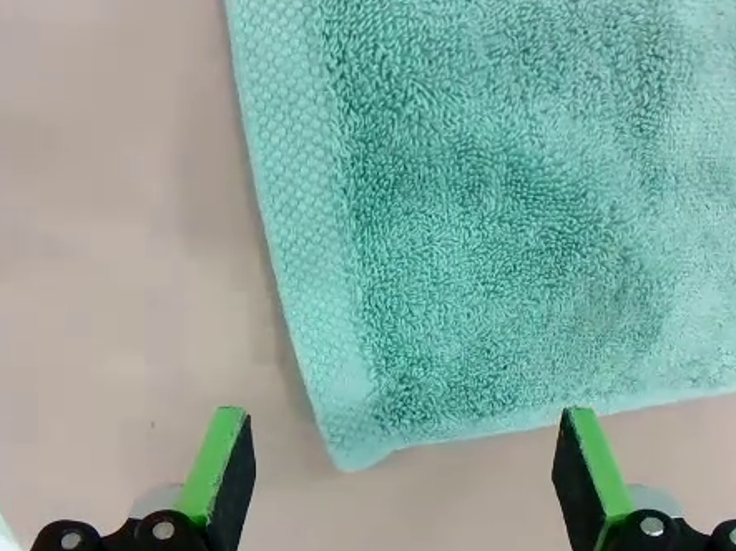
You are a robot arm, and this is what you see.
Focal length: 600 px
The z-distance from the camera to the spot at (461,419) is 17 cm.
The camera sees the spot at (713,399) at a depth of 18 cm.
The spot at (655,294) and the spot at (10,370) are 19 cm apart.
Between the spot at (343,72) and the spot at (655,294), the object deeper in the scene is the spot at (655,294).
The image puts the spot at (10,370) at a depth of 16 cm.
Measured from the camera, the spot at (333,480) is 18 cm away.
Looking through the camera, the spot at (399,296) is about 15 cm away.
